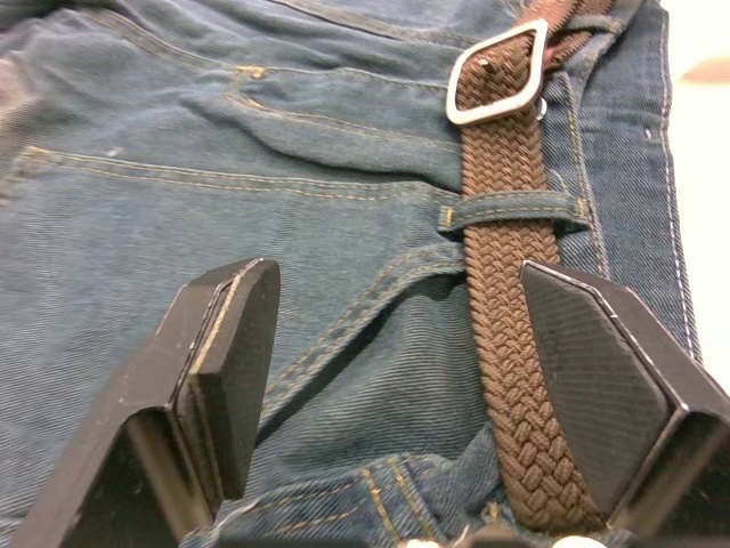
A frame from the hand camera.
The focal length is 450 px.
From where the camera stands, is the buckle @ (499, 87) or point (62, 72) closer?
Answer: the buckle @ (499, 87)
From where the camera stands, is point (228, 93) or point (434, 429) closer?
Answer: point (434, 429)
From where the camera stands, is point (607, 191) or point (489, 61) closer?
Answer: point (607, 191)
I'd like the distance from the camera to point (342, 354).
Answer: 12.9 cm.
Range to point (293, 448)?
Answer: Around 11.3 cm.
